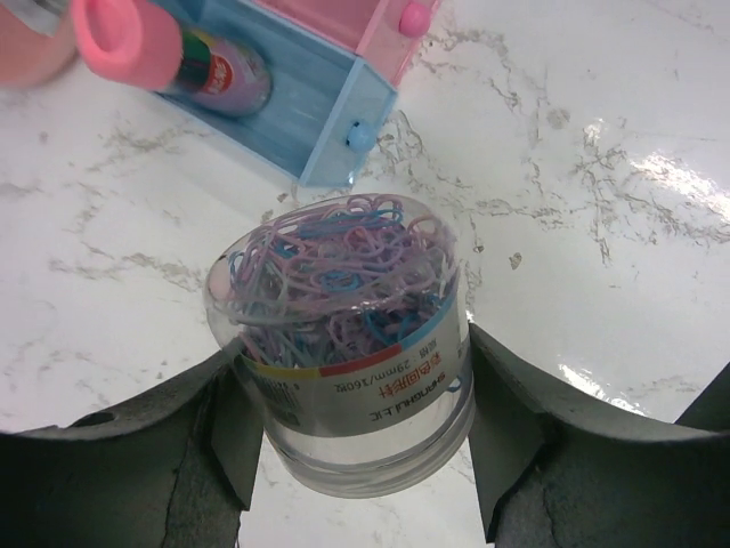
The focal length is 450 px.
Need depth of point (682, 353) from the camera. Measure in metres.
roughly 0.276 metres

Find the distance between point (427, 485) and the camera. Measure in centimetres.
roughly 33.1 centimetres

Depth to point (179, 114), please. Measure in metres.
roughly 0.351 metres

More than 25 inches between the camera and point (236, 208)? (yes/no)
no

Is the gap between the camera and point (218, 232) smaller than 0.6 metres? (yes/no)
yes

